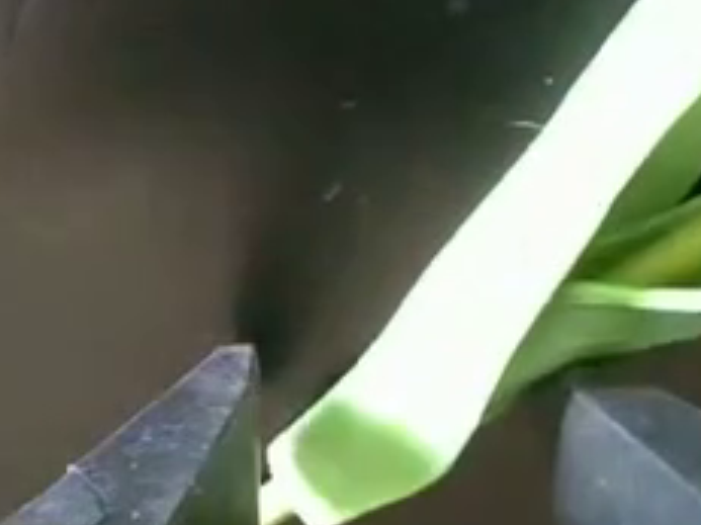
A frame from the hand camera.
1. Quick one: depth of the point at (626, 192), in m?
About 0.091 metres
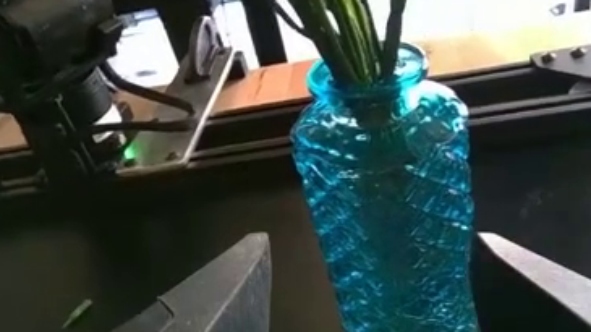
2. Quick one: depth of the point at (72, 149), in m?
About 0.349 metres
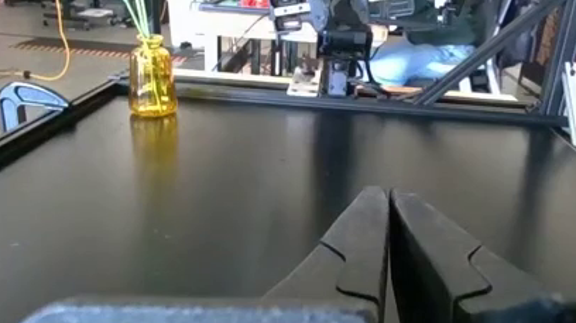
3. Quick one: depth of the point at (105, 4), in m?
About 5.738 metres
